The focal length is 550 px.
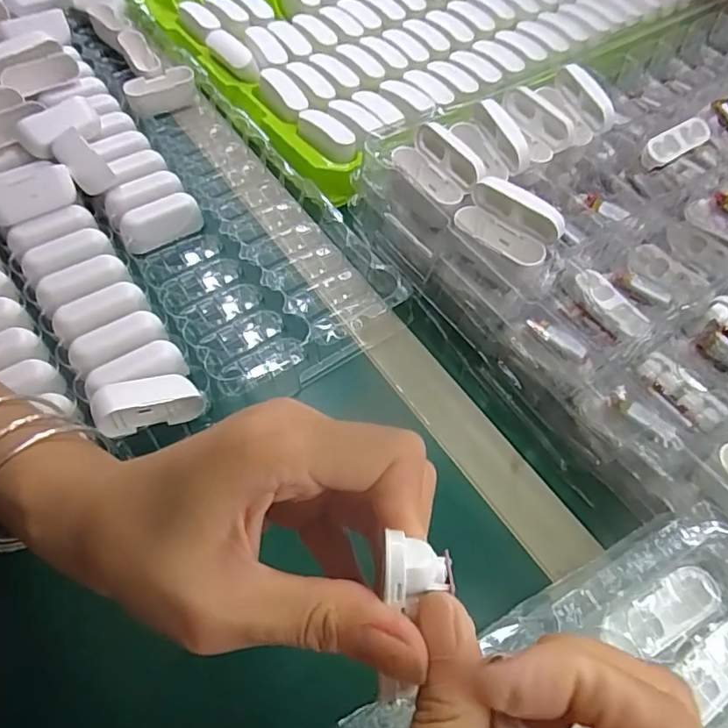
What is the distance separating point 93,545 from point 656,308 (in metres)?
0.379

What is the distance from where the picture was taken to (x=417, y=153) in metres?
0.406

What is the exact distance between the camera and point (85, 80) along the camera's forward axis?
0.512 meters

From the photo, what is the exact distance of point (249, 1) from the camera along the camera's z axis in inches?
24.03

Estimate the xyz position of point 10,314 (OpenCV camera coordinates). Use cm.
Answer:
(-23.9, -3.2, 37.2)

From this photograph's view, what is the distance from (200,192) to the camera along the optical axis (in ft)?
1.552

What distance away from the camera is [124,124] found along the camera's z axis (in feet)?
1.616

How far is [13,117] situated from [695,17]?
593mm

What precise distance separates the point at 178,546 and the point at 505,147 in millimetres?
358

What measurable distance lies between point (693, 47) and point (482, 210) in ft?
1.105

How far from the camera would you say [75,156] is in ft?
1.426

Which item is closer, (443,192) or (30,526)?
(30,526)

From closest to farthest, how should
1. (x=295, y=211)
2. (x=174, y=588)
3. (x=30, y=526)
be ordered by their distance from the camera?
(x=174, y=588), (x=30, y=526), (x=295, y=211)

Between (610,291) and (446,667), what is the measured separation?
0.318 m

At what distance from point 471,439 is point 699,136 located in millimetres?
290

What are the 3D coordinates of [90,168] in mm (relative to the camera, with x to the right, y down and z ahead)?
(-212, -149, 434)

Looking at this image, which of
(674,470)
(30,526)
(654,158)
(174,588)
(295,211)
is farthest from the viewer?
(295,211)

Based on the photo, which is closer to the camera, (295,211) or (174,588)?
(174,588)

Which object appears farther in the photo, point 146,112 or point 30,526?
point 146,112

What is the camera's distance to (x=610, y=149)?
0.462 m

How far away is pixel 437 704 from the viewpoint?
129 millimetres

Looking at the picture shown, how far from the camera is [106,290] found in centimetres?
38.6

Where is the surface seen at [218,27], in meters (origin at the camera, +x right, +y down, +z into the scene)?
(-0.144, -0.328, 0.565)
